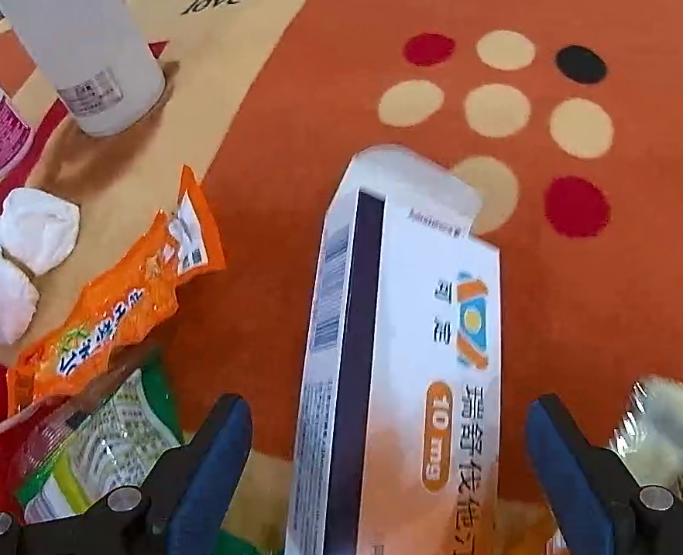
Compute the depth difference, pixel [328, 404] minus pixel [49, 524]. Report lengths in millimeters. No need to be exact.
35mm
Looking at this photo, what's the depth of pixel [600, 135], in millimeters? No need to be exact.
191mm
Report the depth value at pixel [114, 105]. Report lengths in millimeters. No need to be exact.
247mm
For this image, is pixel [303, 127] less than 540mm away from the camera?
yes
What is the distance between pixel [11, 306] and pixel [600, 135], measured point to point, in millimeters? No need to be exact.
288mm
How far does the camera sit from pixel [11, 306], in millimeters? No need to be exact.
188mm
